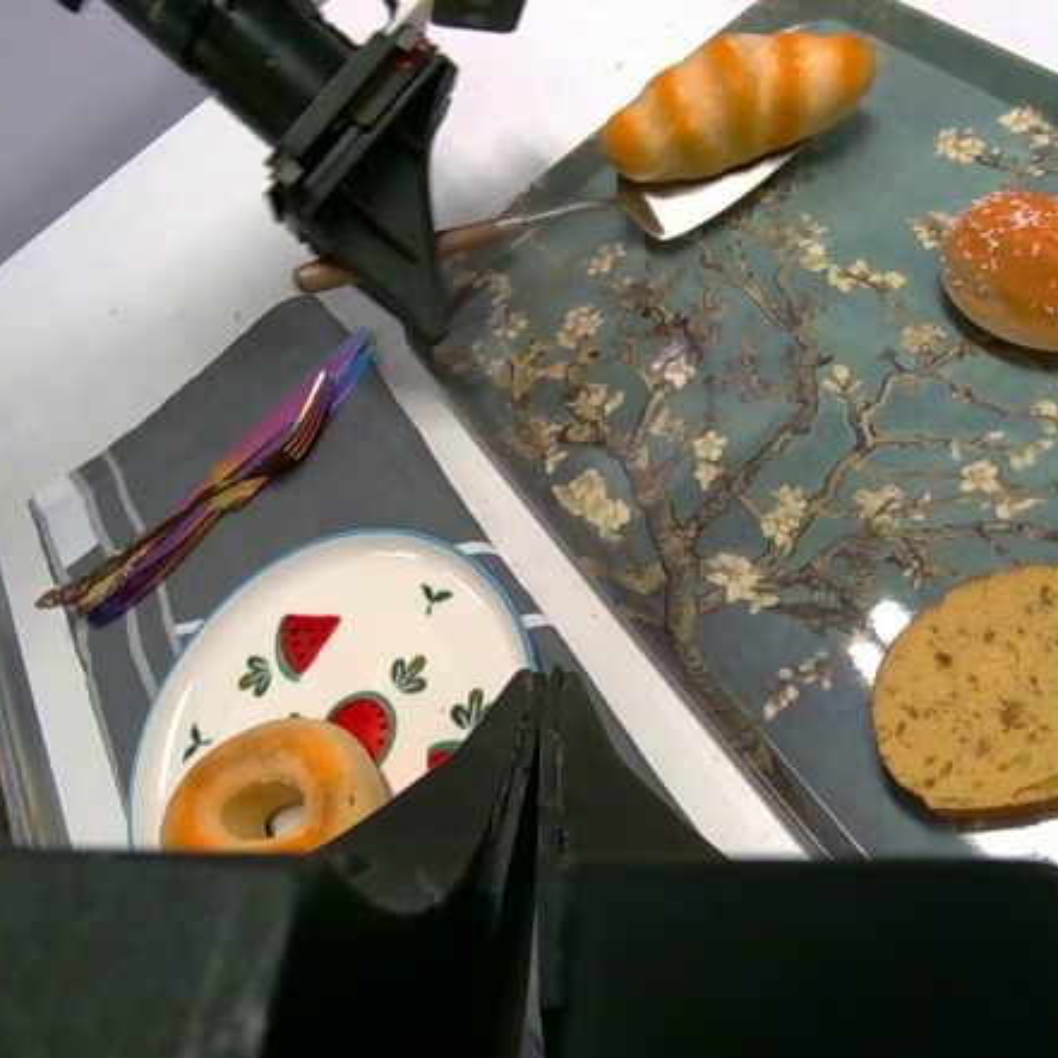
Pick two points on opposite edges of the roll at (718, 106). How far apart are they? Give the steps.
Physical span ≈ 13.3 cm
Endpoints: (606, 150), (870, 47)
Apparent span = √((870 − 606)² + (150 − 47)²) = 283 px
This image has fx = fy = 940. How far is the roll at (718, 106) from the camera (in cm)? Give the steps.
Depth = focal length × physical span ÷ apparent span = 940 × 13.3 ÷ 283 = 44.2 cm
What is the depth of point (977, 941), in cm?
3.2
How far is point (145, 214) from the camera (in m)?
0.686
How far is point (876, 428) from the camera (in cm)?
39.3
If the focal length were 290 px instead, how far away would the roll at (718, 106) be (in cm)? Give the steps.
Depth = focal length × physical span ÷ apparent span = 290 × 13.3 ÷ 283 = 13.6 cm
